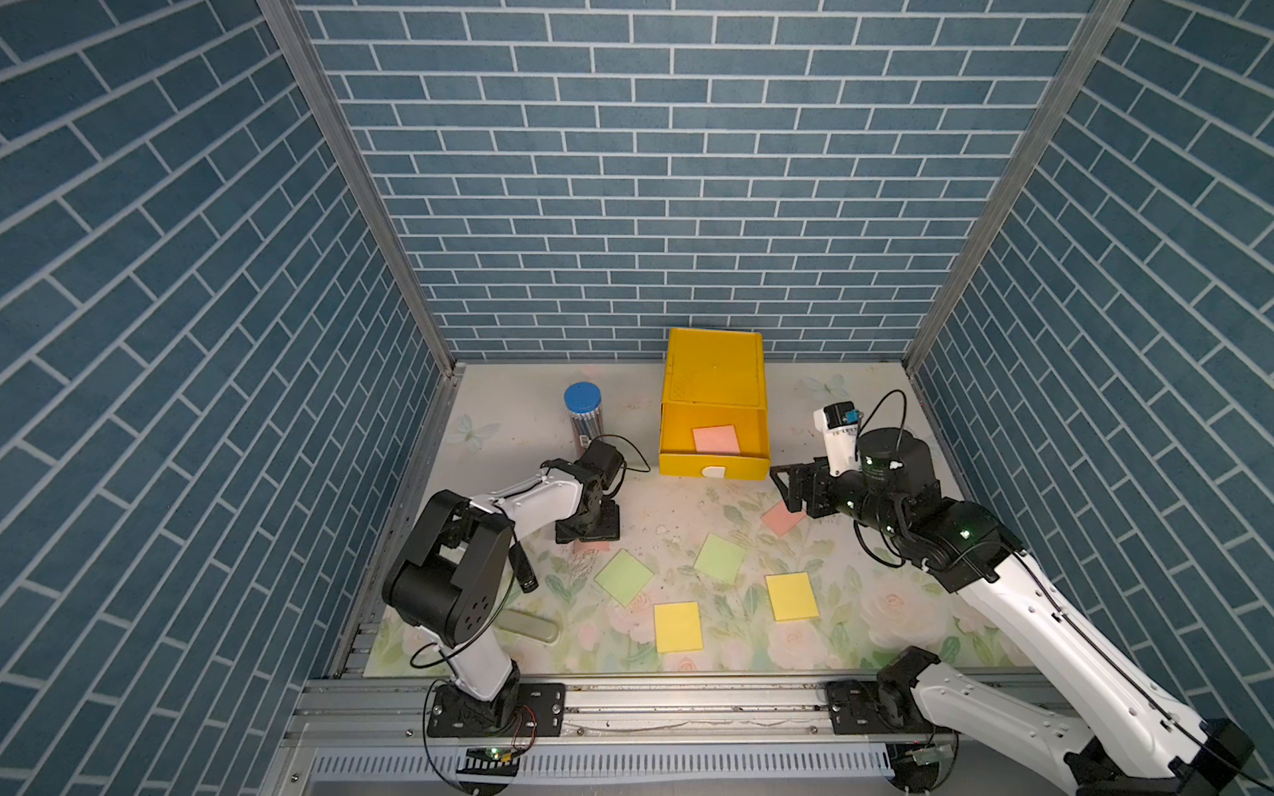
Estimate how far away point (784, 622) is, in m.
0.84
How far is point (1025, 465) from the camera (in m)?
0.90
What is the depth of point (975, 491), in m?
1.05
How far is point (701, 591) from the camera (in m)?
0.88
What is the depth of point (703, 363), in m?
0.93
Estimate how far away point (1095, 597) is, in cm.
75.1
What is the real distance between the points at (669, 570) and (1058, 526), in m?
0.67
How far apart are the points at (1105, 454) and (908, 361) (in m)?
0.57
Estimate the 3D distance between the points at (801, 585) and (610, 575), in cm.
34.7
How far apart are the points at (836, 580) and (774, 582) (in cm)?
11.5
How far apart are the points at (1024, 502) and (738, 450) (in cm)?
53.8
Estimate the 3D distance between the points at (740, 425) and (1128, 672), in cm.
58.3
